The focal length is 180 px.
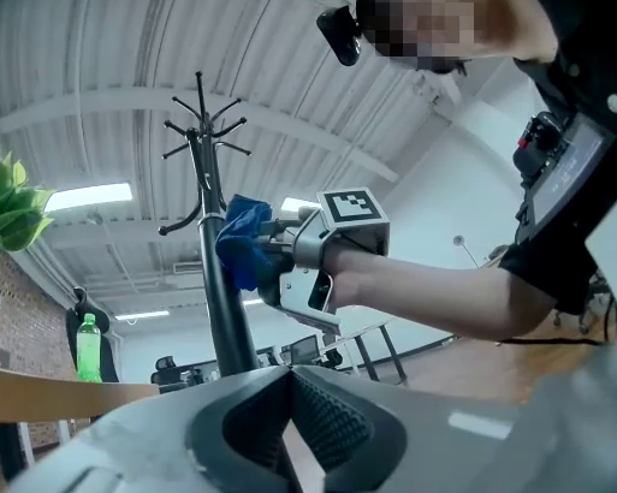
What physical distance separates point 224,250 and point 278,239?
65 millimetres

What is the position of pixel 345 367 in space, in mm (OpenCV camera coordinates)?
(959, 2832, 3728)

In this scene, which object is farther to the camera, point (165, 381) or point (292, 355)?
point (292, 355)

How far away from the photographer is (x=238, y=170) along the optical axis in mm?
2223

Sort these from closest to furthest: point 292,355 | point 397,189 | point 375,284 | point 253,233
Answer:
1. point 375,284
2. point 253,233
3. point 292,355
4. point 397,189

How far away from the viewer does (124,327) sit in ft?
9.35

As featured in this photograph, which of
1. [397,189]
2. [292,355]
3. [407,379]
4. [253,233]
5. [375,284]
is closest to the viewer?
[375,284]

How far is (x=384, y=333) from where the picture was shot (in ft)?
6.67

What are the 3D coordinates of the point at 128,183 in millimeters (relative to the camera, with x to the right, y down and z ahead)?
(-1540, -632, 1140)

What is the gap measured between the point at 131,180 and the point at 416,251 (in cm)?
418.5

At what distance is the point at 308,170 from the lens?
2689 mm

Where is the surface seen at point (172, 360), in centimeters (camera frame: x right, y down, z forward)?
(-188.6, 154.3, 179.3)

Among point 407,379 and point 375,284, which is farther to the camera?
point 407,379

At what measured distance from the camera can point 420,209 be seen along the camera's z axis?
284.6cm

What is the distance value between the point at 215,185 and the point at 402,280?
356mm

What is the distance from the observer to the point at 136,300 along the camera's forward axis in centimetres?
298.1

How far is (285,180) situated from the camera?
105.66 inches

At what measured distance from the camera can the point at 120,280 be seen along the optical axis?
2.30 meters

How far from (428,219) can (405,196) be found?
0.56 meters

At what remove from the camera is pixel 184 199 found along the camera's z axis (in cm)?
212.9

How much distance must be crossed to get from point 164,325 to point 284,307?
5.43 m

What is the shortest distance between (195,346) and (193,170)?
4.29m

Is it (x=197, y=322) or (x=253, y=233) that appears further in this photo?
(x=197, y=322)
